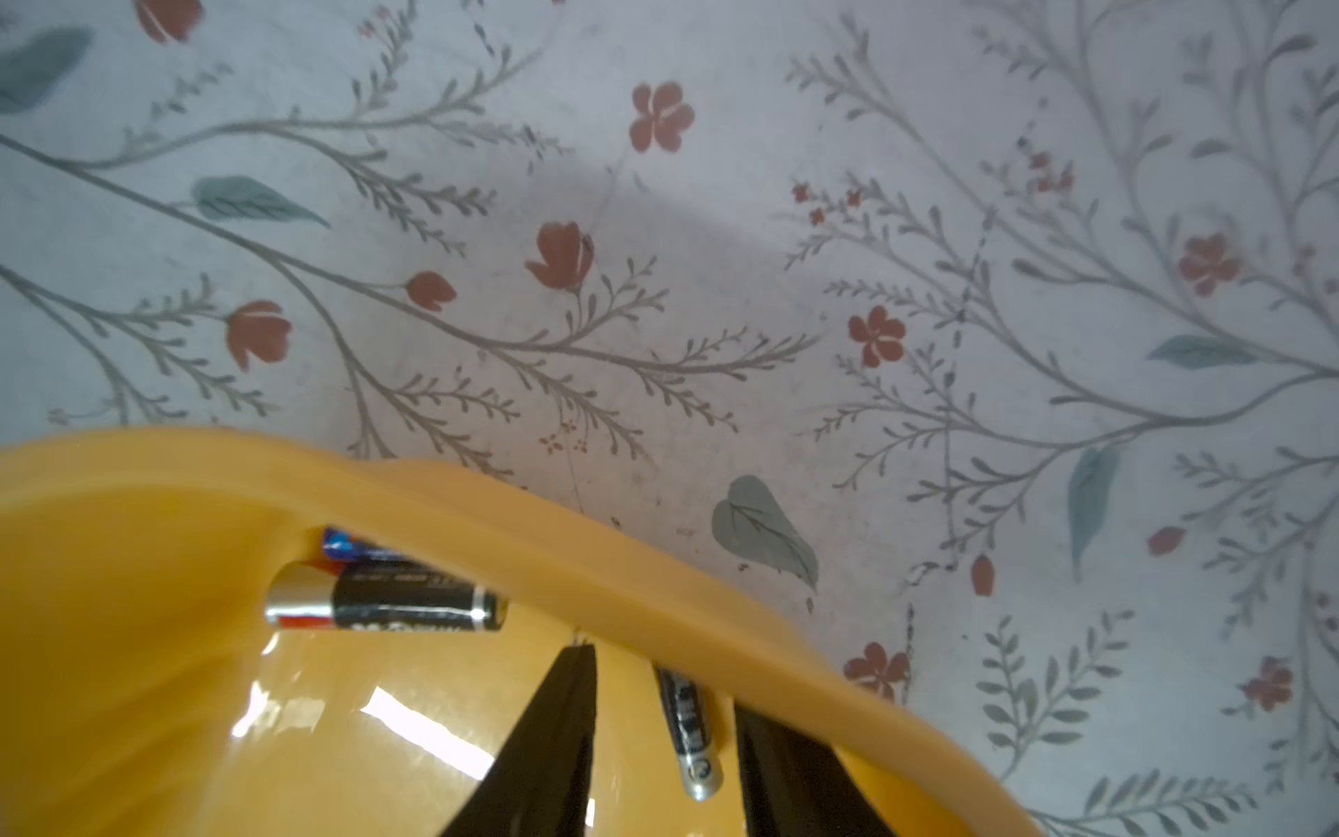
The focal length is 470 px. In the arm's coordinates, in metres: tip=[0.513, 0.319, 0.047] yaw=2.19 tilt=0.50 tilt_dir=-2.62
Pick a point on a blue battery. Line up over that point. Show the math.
Blue battery: at (341, 547)
Where the gripper would land: (661, 625)
Offset right in the image ≈ -0.072 m
Offset up in the image ≈ 0.022 m
Image right, in the arm's axes = (cos(yaw), sin(yaw)) = (cos(2.19), sin(2.19)) = (-0.580, 0.814)
Image up, in the arm's axes = (-sin(yaw), cos(yaw)) = (-0.814, -0.580)
Move = offset right × image right + offset up × image up = -0.072 × (-0.580, 0.814) + 0.022 × (-0.814, -0.580) = (0.024, -0.071) m
Target = tip + move = (0.513, 0.319) + (0.024, -0.071) = (0.537, 0.248) m
Distance to move = √(0.024² + (-0.071)²) = 0.075 m
Lined up before the move (within 0.02 m)? 0.075 ≥ 0.02, so no
